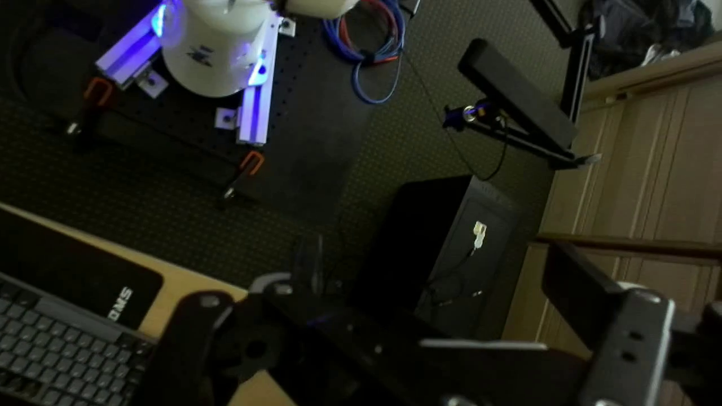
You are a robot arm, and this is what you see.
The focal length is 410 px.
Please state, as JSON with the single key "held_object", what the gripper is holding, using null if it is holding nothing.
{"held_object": null}
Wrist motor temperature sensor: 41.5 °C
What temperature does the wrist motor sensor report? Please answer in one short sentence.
The wrist motor temperature sensor reports 41.5 °C.
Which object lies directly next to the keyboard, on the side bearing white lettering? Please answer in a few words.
A black pad or mat
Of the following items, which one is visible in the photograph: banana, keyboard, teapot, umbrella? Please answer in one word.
Keyboard
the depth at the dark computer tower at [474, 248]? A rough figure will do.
Its depth is about 1.3 m.
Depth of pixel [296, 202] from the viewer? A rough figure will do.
About 0.8 m from the camera.
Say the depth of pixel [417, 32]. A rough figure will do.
About 1.7 m from the camera.
